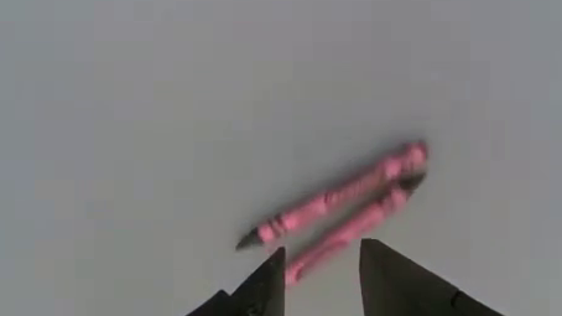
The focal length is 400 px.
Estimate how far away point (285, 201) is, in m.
0.185
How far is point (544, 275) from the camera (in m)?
0.193
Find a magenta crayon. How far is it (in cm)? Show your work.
Position in the image: (402, 164)
Edge pixels: (240, 241), (426, 152)
Size in pixels = sqrt((426 - 240)**2 + (241 - 152)**2) = 206 px
Physical size ~ 9.3 cm
Depth = focal length * physical size / size in pixels = 400 * 9.3 / 206 = 18.1 cm
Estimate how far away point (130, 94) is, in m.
0.174
